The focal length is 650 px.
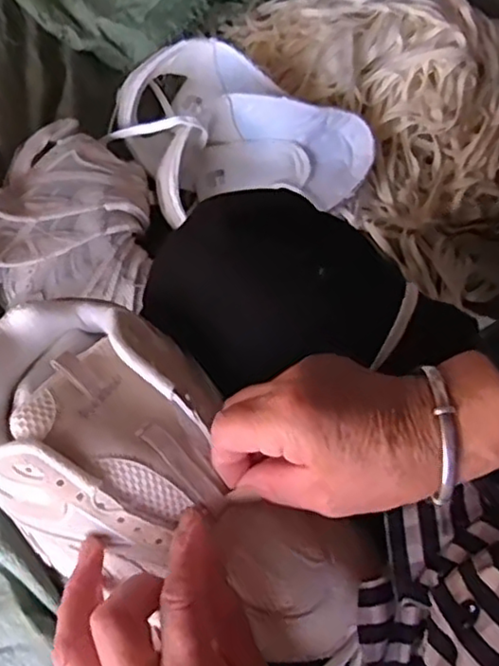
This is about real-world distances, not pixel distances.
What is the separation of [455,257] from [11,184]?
1.609 feet

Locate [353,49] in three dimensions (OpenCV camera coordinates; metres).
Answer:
(0.119, -0.324, 0.731)

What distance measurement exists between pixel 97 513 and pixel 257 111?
0.504 m

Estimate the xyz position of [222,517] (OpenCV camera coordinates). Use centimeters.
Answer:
(-1.4, 9.5, 33.7)

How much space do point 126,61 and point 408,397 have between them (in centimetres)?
67.2

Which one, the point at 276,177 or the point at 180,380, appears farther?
the point at 276,177

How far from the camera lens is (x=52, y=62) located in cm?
80.4

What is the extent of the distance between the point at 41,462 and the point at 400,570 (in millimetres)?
193

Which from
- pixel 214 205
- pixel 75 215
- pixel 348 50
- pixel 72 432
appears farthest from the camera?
pixel 348 50

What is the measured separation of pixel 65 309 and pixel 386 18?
566 millimetres

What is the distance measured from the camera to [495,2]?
0.853m

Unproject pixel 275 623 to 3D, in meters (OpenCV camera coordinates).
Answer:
(0.013, 0.149, 0.337)

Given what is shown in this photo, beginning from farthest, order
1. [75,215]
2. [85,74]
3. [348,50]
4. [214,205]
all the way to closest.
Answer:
1. [85,74]
2. [348,50]
3. [75,215]
4. [214,205]

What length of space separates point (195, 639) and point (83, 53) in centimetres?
73.0

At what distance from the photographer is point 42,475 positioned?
0.312 m

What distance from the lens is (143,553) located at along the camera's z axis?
335 millimetres

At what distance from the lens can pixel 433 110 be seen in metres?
0.709

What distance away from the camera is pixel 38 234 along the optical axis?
623 mm

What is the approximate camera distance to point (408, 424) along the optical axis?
28.6 centimetres

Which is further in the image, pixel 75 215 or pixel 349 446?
pixel 75 215

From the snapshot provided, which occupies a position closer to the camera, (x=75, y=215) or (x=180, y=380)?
(x=180, y=380)

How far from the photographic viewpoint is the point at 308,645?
34.3 centimetres

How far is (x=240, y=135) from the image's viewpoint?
0.726 meters
